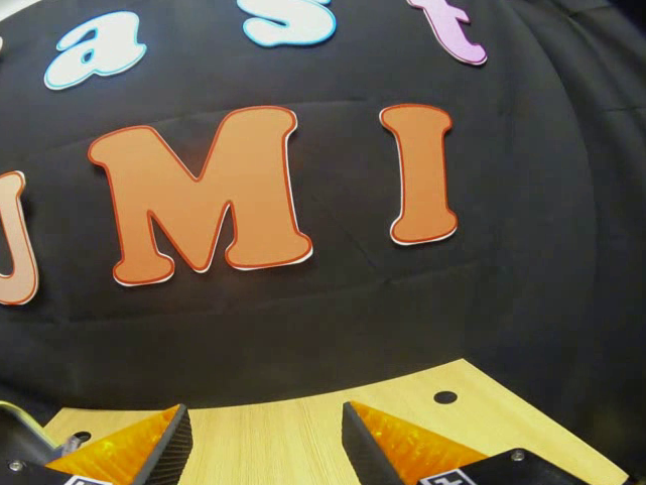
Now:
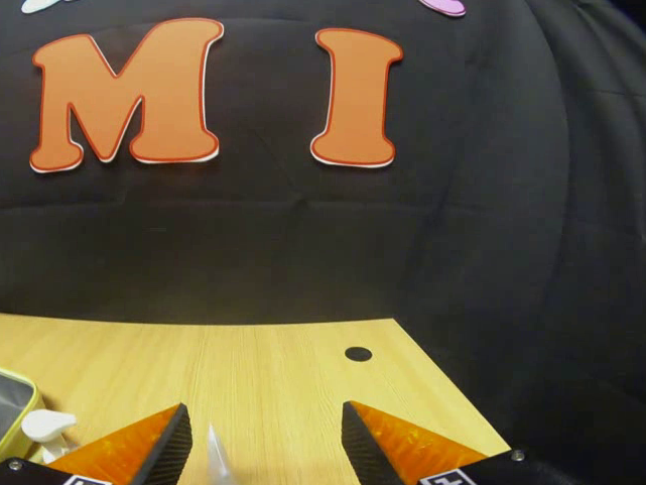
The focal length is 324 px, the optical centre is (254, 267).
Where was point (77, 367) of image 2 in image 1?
[203, 461]
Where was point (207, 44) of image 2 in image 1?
[284, 138]
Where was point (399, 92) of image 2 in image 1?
[453, 160]
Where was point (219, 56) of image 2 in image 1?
[297, 150]
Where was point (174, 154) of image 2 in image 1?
[271, 259]
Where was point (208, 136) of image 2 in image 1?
[301, 238]
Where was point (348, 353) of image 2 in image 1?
[436, 398]
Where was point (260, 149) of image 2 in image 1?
[349, 240]
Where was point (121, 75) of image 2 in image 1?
[201, 177]
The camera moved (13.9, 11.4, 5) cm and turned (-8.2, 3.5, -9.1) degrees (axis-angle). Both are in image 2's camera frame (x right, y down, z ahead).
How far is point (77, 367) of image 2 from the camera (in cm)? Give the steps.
In image 1: (203, 461)
Lens distortion: too large to triangulate
Depth ≈ 51.7 cm
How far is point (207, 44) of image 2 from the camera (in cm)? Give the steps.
In image 1: (284, 138)
Lens distortion: too large to triangulate
Depth ≈ 41.5 cm
